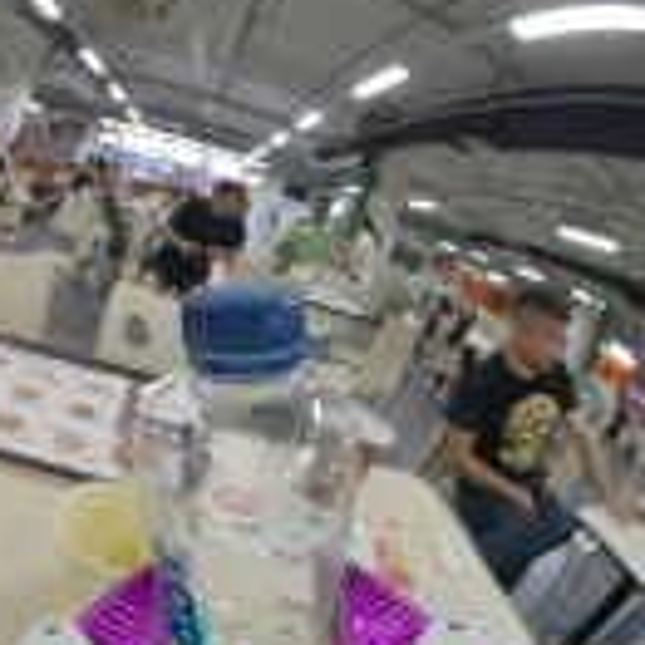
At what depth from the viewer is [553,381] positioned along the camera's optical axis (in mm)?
1250

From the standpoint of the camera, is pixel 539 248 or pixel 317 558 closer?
pixel 317 558

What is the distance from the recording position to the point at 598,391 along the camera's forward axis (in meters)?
5.69

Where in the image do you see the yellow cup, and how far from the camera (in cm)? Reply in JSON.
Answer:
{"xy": [100, 529], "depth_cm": 26.4}

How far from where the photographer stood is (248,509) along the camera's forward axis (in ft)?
0.26

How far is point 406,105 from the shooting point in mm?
5248

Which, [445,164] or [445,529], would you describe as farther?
[445,164]

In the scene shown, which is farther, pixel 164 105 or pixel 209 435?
pixel 164 105

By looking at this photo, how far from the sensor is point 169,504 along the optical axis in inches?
3.07

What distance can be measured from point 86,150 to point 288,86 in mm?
3580

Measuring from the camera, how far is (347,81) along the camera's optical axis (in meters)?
5.10

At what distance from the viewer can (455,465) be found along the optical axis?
1.26m

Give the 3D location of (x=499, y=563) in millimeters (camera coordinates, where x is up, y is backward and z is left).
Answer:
(-628, -979, -522)

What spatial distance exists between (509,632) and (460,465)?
33.99 inches

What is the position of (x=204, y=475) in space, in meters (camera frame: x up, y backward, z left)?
(-0.029, -0.078, 0.023)

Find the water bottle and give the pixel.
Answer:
(243, 480)

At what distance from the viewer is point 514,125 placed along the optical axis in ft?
11.42

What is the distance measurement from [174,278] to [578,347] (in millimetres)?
7765

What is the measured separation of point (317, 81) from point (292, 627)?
20.897ft
